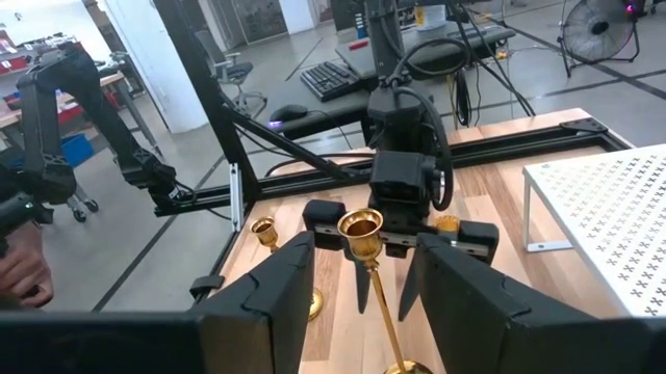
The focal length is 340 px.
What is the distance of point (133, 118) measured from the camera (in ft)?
11.390

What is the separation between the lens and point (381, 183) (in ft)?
0.956

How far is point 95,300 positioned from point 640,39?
481.8 centimetres

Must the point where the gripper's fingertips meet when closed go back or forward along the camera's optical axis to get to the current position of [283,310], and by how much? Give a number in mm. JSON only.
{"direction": "back", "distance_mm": 41}

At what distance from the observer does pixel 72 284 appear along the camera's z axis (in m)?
2.058

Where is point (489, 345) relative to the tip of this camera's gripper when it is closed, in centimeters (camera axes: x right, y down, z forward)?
(1.9, 1.1, -4.6)

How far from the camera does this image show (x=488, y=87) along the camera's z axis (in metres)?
3.127

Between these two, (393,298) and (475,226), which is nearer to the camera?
(475,226)

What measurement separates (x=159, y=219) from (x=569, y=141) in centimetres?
252.0

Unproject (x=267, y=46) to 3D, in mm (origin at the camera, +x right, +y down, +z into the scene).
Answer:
(-988, -2161, 5088)

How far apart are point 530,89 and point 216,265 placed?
3132 millimetres

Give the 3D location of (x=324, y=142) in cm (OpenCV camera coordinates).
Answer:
(-2.8, -14.2, 104.8)

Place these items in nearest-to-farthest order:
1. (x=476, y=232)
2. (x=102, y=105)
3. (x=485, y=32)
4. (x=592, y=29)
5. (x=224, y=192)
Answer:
1. (x=476, y=232)
2. (x=102, y=105)
3. (x=224, y=192)
4. (x=485, y=32)
5. (x=592, y=29)

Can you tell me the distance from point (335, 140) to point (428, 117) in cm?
72.6

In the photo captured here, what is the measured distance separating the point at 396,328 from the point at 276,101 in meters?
0.957

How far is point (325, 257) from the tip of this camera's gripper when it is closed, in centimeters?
47.9

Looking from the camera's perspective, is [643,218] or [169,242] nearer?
[643,218]

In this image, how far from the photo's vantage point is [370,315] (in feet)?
1.503

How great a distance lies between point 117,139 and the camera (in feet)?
2.381

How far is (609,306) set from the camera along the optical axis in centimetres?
38.2

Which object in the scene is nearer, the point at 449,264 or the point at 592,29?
the point at 449,264

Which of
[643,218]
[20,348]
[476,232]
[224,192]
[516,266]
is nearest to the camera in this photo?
[20,348]

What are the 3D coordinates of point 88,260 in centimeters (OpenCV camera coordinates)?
(-164.0, 48.1, 224.1)

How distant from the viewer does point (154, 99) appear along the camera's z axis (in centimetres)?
371.7

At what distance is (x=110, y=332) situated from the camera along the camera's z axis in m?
0.035

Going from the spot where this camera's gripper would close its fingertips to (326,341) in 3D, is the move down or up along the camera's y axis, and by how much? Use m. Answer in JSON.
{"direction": "down", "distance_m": 0.183}

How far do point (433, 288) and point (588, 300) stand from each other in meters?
0.424
